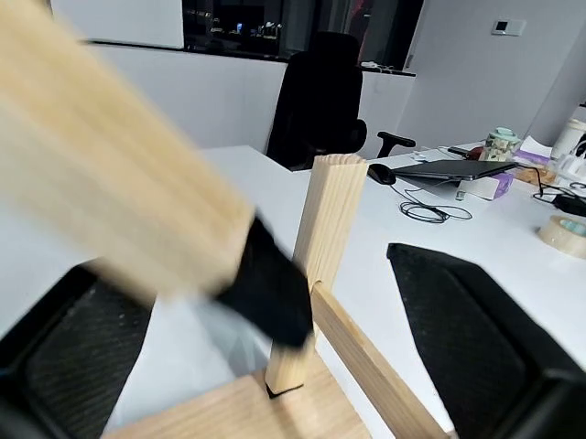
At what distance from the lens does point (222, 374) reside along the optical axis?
11.35 inches

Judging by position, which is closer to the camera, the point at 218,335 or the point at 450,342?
the point at 450,342

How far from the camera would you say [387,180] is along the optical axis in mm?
770

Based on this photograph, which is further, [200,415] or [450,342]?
[200,415]

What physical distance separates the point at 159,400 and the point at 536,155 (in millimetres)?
1363

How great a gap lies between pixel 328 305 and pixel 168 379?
0.622 ft

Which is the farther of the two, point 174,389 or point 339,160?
point 174,389

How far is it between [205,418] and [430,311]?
0.767 feet

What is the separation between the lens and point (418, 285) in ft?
0.270

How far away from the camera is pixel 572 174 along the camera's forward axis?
97.1 cm

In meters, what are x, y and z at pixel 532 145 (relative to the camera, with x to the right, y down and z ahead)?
(0.931, -0.338, 1.044)

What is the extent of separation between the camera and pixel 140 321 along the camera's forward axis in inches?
3.15

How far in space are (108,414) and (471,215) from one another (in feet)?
2.598

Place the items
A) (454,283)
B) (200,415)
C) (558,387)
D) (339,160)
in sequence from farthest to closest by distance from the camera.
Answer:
(200,415) → (339,160) → (454,283) → (558,387)

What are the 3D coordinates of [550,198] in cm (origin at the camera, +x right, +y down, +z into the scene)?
(80.3, -11.1, 83.7)

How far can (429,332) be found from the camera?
7.5 centimetres

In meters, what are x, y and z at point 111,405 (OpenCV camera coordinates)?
(-0.043, 0.042, 0.068)

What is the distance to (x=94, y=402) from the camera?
63 mm

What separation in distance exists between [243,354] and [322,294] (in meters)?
0.153

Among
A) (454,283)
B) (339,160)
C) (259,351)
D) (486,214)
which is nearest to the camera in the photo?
(454,283)

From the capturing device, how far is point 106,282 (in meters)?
0.067

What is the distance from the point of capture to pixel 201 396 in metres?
0.249

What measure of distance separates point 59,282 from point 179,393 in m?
0.253
